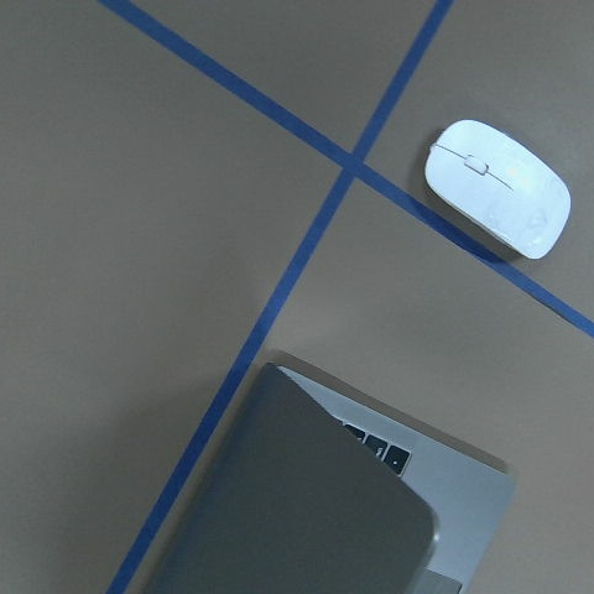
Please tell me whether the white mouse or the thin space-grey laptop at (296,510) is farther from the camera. The white mouse.
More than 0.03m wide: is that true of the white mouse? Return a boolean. True
